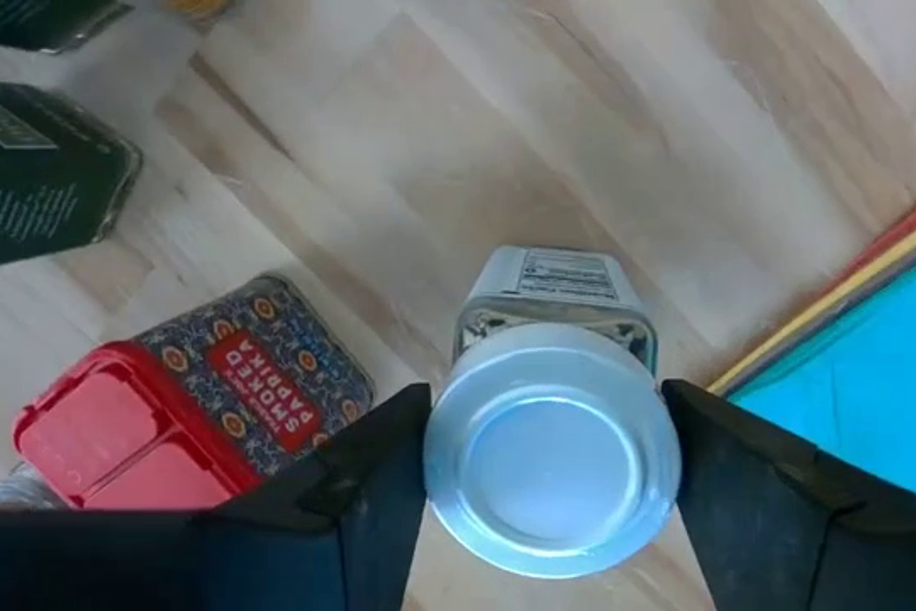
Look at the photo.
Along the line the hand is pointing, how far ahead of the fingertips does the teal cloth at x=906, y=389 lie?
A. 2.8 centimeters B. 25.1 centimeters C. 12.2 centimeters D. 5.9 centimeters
D. 5.9 centimeters
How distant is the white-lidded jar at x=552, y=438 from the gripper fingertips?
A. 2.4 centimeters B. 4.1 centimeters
A. 2.4 centimeters
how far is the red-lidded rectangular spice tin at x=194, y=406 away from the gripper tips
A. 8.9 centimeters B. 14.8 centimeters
A. 8.9 centimeters
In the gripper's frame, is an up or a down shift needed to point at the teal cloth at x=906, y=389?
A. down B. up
A. down
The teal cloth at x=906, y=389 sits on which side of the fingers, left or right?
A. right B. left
A. right
